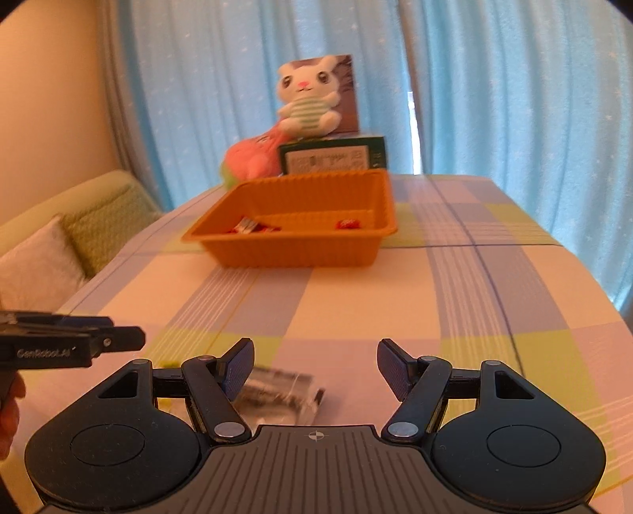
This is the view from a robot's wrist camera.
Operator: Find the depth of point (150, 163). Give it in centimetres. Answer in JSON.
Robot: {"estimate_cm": 127.7}
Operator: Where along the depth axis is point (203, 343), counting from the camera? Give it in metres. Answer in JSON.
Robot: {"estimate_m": 0.279}
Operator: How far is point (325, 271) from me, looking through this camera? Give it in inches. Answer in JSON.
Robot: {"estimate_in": 14.3}
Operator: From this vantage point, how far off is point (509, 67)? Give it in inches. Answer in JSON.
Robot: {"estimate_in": 19.5}
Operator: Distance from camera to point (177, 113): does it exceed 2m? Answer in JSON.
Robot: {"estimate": false}
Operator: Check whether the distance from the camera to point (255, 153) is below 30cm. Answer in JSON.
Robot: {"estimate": false}
